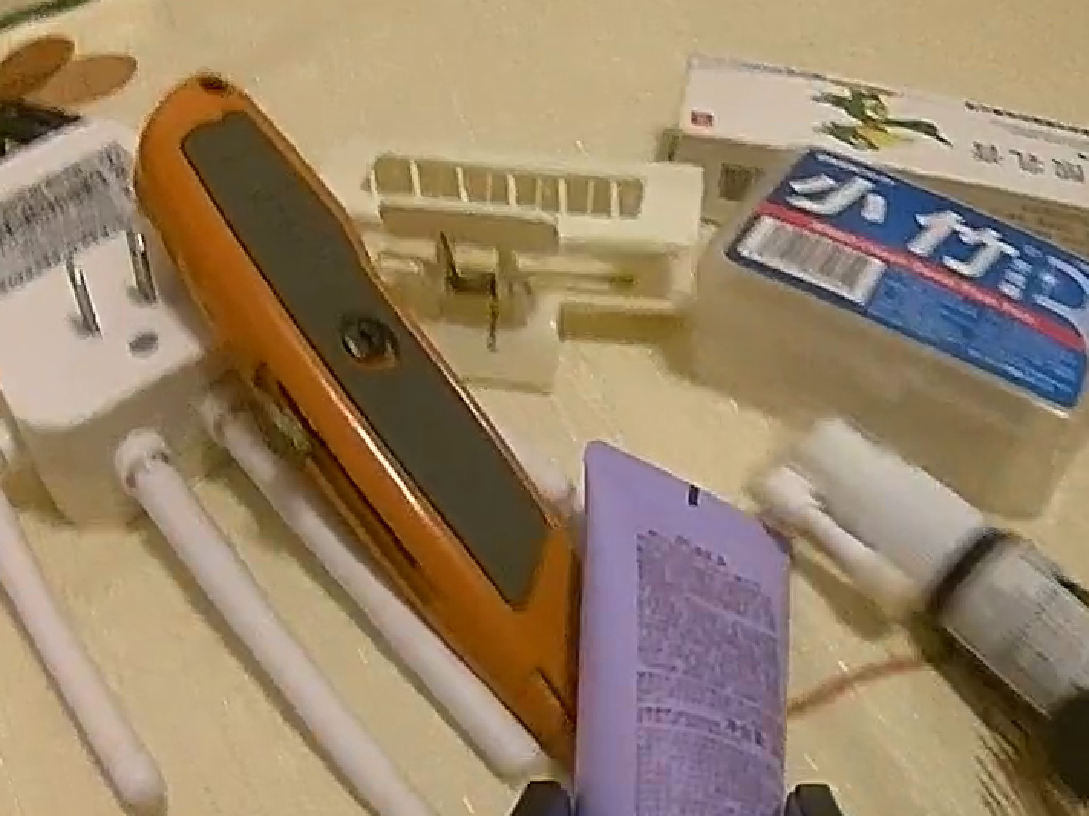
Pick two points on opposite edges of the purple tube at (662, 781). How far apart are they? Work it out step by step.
Real size ≈ 2.9 cm
Endpoints: (573, 778), (784, 787)
Apparent size = √((784 - 573)² + (787 - 778)²) = 211 px
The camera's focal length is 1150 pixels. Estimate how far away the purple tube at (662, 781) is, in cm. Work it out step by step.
Depth = focal length × real size / apparent size = 1150 × 2.9 / 211 = 15.8 cm
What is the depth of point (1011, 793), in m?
0.189
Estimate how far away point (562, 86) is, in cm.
30.5
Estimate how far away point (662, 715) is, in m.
0.156
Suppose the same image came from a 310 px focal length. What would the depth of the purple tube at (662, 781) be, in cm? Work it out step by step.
Depth = focal length × real size / apparent size = 310 × 2.9 / 211 = 4.3 cm
